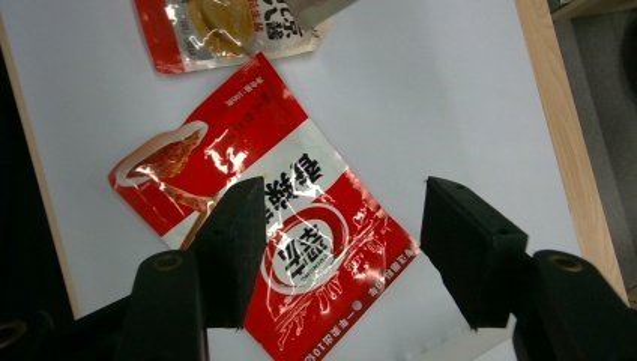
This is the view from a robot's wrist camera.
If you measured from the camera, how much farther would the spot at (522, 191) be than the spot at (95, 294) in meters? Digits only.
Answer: 0.133
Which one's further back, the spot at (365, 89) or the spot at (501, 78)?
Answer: spot at (501, 78)
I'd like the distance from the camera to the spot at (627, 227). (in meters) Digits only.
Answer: 1.314
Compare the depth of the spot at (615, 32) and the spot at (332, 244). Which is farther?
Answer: spot at (615, 32)
